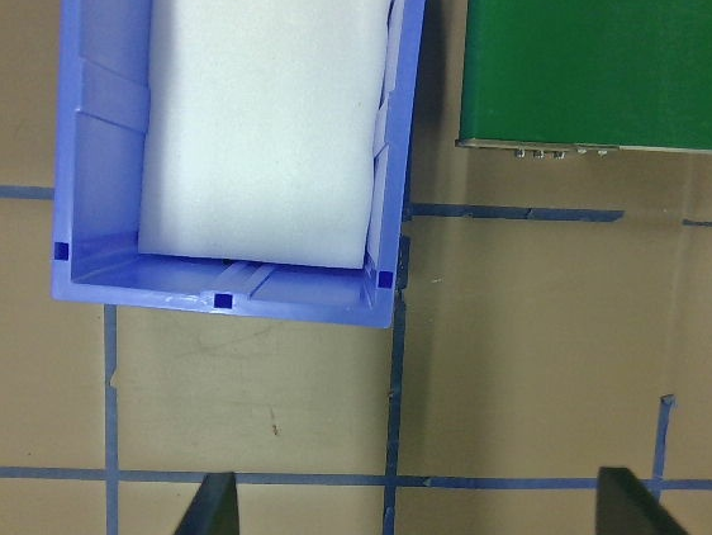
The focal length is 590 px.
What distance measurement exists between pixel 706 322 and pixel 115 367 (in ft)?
1.684

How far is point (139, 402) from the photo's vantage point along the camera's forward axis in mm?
512

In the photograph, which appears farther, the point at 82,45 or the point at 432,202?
the point at 432,202

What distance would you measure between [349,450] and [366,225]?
8.10 inches

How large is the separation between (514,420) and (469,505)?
0.294ft

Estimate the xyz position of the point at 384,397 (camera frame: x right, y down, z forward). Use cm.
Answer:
(2.5, 11.4, 51.2)

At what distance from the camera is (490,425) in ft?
1.694

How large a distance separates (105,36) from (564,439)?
1.572 feet

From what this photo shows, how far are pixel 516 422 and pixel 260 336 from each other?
238mm

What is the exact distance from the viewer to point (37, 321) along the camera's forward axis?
501mm

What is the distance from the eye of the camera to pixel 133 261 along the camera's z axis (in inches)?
17.38

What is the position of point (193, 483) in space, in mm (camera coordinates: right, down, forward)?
(-145, 192, 523)

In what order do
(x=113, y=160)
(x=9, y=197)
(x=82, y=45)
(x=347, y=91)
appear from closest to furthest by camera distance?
(x=82, y=45) → (x=113, y=160) → (x=347, y=91) → (x=9, y=197)

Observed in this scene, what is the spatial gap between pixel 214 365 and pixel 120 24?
0.273 m

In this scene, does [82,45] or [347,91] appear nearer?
[82,45]

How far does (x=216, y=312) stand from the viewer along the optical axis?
14.32 inches

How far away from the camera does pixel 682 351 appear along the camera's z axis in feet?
1.666

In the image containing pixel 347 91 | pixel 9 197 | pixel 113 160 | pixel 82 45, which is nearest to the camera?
pixel 82 45

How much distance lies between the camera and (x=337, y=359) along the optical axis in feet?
1.663

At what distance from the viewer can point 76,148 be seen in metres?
0.355

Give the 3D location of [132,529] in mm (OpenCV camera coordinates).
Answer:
(-201, 236, 529)

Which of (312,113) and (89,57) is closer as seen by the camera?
(89,57)

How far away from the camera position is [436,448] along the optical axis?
519 mm
